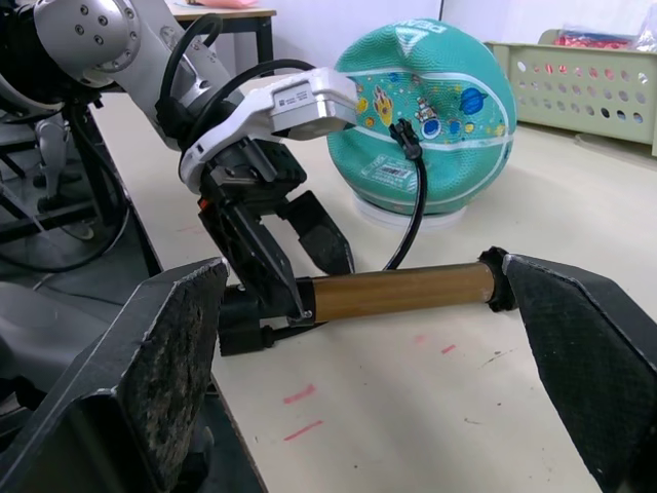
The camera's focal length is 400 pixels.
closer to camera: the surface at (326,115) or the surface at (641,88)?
The surface at (326,115).
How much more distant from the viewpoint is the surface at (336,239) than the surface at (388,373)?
0.038 metres.
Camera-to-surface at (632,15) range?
0.704 metres.
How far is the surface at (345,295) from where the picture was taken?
0.248 metres.
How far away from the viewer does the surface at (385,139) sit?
0.357 metres.
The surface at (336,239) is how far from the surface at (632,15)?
0.794 metres.
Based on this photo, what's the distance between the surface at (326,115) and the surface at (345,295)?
0.106 metres.
